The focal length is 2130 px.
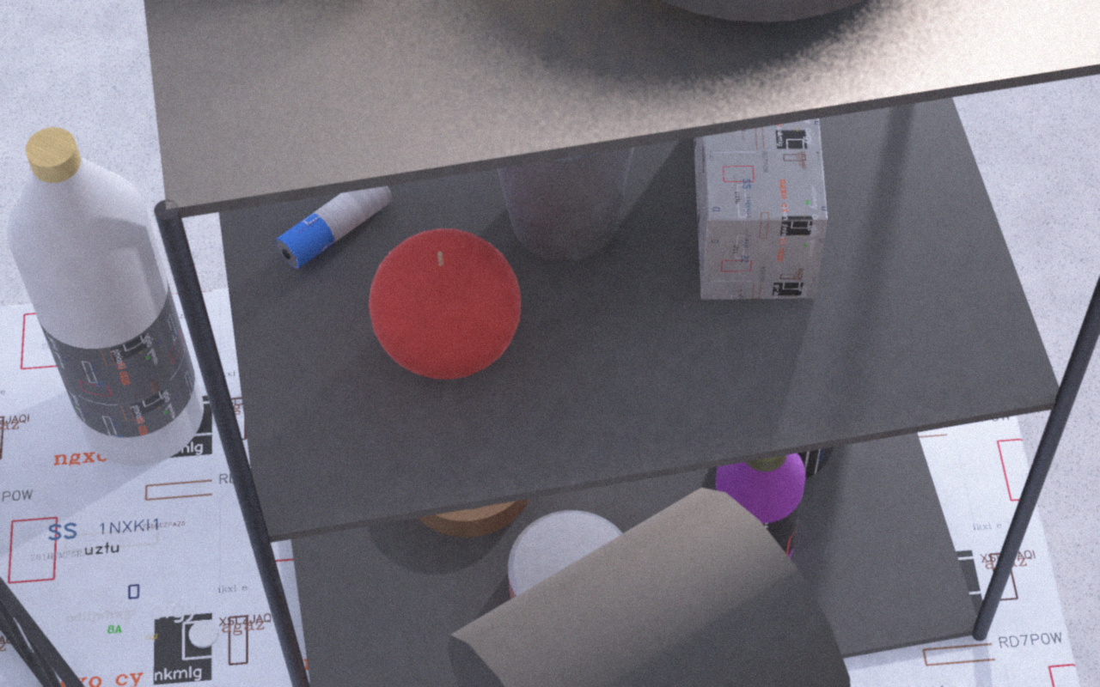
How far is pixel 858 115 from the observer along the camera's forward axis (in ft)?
4.213

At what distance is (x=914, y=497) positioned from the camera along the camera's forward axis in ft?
4.851

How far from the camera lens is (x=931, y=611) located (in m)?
1.432

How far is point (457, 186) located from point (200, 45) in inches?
13.50

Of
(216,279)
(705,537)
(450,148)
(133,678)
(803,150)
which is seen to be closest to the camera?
(705,537)

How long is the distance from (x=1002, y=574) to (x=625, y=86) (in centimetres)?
55.8

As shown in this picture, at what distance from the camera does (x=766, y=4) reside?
87.5 cm

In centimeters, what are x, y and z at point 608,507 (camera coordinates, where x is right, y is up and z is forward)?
(4.1, -11.4, 147.8)

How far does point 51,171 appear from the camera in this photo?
4.159ft

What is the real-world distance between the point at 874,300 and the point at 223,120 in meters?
0.448

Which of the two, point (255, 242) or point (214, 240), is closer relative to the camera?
point (255, 242)

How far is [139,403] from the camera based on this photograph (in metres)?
1.444

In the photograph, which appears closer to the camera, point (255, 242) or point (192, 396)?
point (255, 242)

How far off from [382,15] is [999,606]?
0.705 meters

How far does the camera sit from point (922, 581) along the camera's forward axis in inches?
56.83

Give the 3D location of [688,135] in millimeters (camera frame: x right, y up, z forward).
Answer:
(59, 89, 909)

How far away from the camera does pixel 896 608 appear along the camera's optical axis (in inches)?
56.43

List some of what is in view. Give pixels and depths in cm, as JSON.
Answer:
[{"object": "box", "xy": [760, 212], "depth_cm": 115.0}, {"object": "bottle", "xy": [104, 304], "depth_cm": 134.1}]
